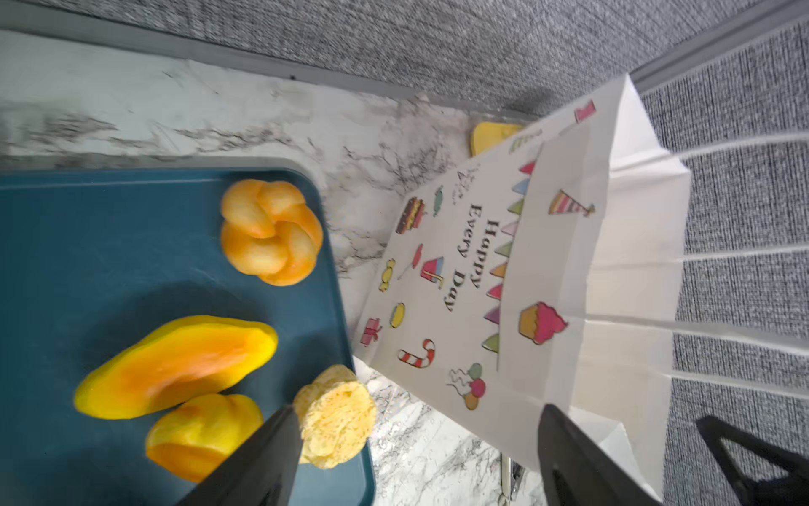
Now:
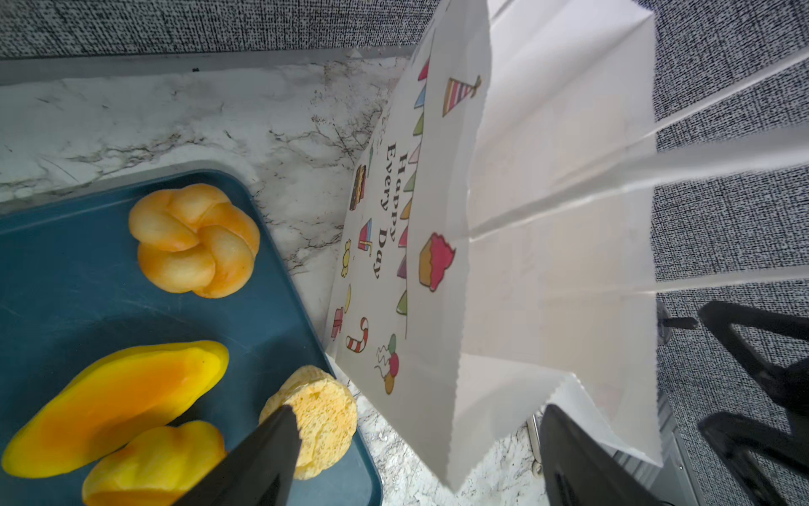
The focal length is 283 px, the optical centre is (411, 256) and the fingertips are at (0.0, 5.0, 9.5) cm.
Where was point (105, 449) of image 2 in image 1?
[164, 404]
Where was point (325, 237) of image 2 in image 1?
[370, 250]
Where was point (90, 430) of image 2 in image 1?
[161, 384]
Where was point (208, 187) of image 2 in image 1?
[292, 186]
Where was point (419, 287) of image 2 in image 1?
[518, 336]
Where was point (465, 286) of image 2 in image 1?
[578, 352]
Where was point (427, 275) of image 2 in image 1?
[531, 331]
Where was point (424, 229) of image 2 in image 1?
[526, 293]
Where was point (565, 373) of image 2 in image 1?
[616, 422]
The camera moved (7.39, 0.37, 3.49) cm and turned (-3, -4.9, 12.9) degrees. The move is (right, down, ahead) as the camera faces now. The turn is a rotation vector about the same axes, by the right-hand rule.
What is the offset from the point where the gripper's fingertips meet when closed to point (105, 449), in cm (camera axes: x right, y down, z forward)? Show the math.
In image 1: (164, 404)
Lens distortion: small
Without the rotation = (164, 404) rotated by (3, 4.9, -12.9) degrees = (243, 421)
Shift in x = 243 − 105 = 138 px
Pixels from centre = 243 − 411 = -168 px
Depth = (focal length × move right − pixels from centre × move ahead) ÷ shift = (283 × 7.39 − (-168) × 3.49) ÷ 138 = (2091.37 − (-586.32)) ÷ 138 = 2677.69 ÷ 138 = 19.4 cm
Right of the camera ≈ -21.1 cm
Down from the camera ≈ 12.4 cm
From the fingertips = (right, down, depth) − fingertips = (-21.1, 12.4, 19.4) − (0.0, 5.0, 9.5) = (-21.1, 7.4, 9.9) cm
Would the fingertips close on that exact spot? no
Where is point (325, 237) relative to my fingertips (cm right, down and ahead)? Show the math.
In image 1: (370, 250)
Lens distortion: small
Without the rotation = (370, 250) rotated by (3, 4.9, -12.9) degrees = (392, 242)
Shift in x = 392 − 325 = 67 px
Pixels from centre = 392 − 411 = -19 px
Depth = (focal length × move right − pixels from centre × move ahead) ÷ shift = (283 × 7.39 − (-19) × 3.49) ÷ 67 = (2091.37 − (-66.31)) ÷ 67 = 2157.68 ÷ 67 = 32.2 cm
Right of the camera = (x − centre x) × depth ÷ focal length = (325 − 411) × 32.2 ÷ 283 = -9.8 cm
Down from the camera = (y − centre y) × depth ÷ focal length = (237 − 256) × 32.2 ÷ 283 = -2.2 cm
From the fingertips = (right, down, depth) − fingertips = (-9.8, -2.2, 32.2) − (0.0, 5.0, 9.5) = (-9.8, -7.2, 22.7) cm
Would the fingertips close on that exact spot? no
